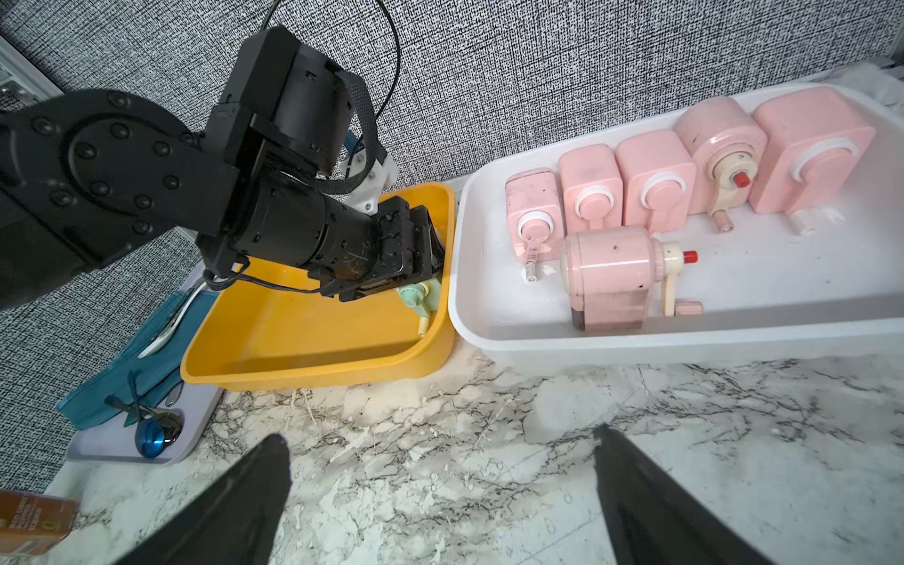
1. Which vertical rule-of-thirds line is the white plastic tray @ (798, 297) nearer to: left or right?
Right.
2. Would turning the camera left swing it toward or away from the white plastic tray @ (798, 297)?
Away from.
